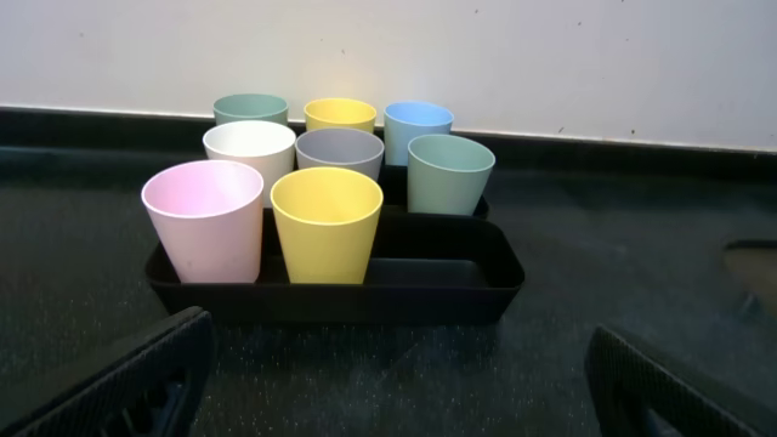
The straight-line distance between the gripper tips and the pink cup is 19.2 cm.
